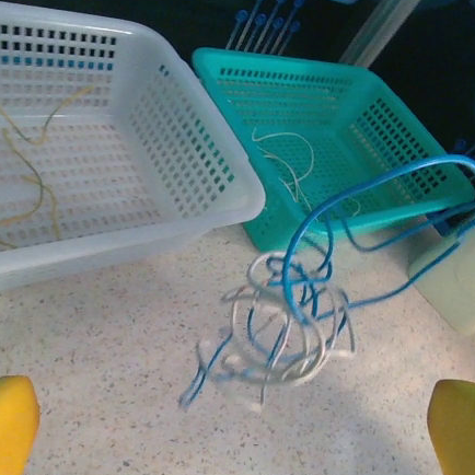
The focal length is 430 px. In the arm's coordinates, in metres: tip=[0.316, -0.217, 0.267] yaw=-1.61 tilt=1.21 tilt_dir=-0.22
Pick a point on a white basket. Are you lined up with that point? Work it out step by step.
White basket: pixel (204, 148)
Going straight down, the gripper lands: below the picture
Error right in the picture ≈ 0.045 m
Error up in the picture ≈ 0.306 m
Picture right, in the arm's axes = (cos(yaw), sin(yaw)) = (cos(-1.61), sin(-1.61)) = (-0.039, -0.999)
Picture up, in the arm's axes = (-sin(yaw), cos(yaw)) = (0.999, -0.039)
Move = error right × picture right + error up × picture up = 0.045 × (-0.039, -0.999) + 0.306 × (0.999, -0.039) = (0.304, -0.057) m
Goal = tip + move = (0.316, -0.217) + (0.304, -0.057) = (0.620, -0.274) m
Length of the move = √(0.304² + (-0.057)²) = 0.309 m
Lined up (within 0.02 m)? 0.309 ≥ 0.02, so no
